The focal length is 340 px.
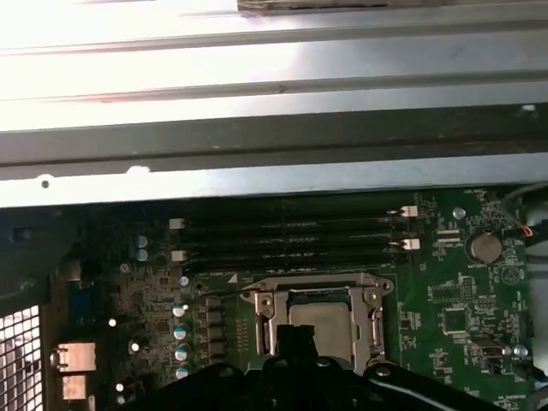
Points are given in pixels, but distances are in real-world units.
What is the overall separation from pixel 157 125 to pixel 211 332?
0.568 feet

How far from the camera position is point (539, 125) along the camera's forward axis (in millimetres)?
80

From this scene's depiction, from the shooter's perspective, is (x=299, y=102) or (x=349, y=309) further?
(x=299, y=102)

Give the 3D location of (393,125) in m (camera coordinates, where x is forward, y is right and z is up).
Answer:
(0.080, 0.029, 0.020)

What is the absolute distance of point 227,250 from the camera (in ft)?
0.748

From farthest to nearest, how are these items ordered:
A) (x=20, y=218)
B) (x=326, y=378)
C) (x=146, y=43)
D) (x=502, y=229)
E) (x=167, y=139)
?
(x=146, y=43), (x=502, y=229), (x=20, y=218), (x=326, y=378), (x=167, y=139)

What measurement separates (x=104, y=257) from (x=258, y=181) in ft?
0.623

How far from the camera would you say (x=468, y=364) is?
22.5cm

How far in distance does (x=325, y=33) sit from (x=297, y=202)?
135 mm

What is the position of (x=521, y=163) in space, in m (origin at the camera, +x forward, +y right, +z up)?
(0.081, 0.060, 0.011)

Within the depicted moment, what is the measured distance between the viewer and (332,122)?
8.0 centimetres

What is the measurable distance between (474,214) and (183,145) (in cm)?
21.8

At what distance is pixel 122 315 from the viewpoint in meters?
0.227

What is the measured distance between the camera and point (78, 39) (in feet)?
0.847

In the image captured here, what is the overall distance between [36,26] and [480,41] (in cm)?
33.9

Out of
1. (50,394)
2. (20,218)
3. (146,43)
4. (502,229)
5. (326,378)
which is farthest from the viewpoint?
(146,43)

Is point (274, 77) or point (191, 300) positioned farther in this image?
point (274, 77)

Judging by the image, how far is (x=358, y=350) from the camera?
0.719 ft

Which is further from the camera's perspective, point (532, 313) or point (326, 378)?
point (532, 313)

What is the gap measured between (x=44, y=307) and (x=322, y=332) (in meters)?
0.168

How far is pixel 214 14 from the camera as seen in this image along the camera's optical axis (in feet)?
0.849

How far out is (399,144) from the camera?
0.081 meters

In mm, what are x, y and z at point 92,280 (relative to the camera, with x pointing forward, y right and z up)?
(229, -122, -48)
